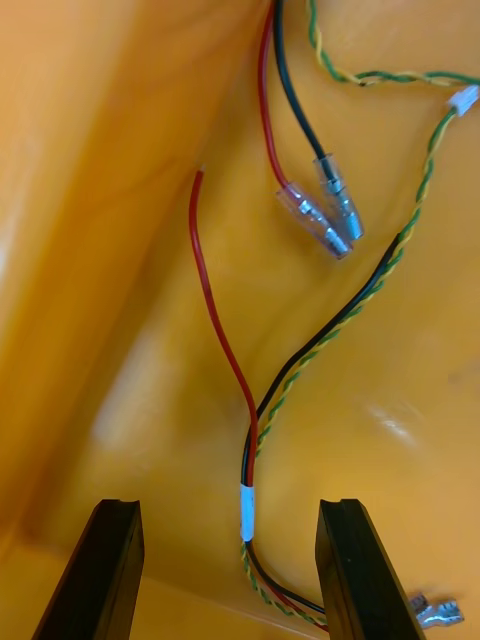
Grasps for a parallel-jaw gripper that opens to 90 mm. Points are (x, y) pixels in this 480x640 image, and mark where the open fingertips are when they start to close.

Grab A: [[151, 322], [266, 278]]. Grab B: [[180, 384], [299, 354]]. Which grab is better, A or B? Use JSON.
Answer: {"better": "B", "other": "slips"}

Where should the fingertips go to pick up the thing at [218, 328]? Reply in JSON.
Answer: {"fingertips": [[198, 383], [281, 356]]}

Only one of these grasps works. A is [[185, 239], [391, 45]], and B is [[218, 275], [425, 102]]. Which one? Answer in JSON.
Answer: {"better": "B", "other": "slips"}

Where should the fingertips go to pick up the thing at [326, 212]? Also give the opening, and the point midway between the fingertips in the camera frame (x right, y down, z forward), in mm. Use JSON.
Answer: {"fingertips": [[258, 247], [382, 148]], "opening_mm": 38, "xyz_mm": [22, -30, 98]}

